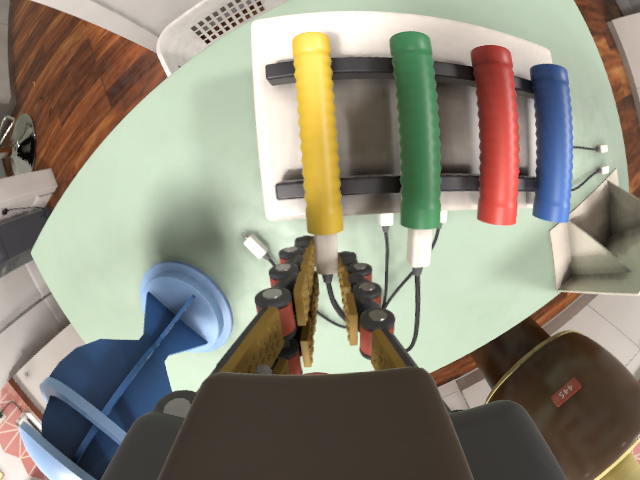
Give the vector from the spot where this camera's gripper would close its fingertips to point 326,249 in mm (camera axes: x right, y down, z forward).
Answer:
(-1, -17, 3)

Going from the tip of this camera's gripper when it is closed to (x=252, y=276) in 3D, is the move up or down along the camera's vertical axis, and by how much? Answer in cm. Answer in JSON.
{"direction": "down", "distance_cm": 2.7}

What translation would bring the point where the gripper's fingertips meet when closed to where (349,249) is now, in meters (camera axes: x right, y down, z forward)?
(0.033, -0.011, 0.170)

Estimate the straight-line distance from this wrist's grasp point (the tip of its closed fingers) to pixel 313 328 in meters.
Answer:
0.038

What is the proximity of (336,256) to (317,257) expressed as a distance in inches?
0.49

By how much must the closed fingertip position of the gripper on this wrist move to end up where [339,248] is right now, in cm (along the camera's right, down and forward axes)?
(2.0, -1.2, 17.0)

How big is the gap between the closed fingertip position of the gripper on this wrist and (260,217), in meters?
0.185

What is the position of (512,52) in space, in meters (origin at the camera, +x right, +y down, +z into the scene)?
(0.173, -0.168, 0.149)

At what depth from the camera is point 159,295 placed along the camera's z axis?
0.338 metres

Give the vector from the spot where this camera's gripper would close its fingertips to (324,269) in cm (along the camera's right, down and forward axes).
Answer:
(-0.2, -0.4, 0.7)

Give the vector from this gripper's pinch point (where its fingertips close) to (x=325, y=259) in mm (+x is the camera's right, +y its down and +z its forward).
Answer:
(-1, -10, 5)

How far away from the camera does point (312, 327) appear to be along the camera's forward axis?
129 mm

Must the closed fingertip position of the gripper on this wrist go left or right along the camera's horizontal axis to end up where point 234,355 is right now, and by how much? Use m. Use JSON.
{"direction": "left", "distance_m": 0.029}

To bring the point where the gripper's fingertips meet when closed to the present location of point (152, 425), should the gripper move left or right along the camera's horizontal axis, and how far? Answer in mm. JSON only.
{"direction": "left", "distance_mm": 40}

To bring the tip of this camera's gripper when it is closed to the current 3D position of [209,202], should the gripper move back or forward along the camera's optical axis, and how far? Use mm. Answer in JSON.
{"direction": "forward", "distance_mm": 153}

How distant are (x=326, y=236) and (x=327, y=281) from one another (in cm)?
3.4

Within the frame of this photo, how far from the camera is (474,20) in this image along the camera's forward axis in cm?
23.0

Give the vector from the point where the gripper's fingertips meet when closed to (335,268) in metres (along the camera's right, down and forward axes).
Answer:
(0.006, -0.004, 0.007)

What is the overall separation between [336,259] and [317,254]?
1.3 centimetres

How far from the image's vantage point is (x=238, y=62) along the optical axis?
0.264 meters
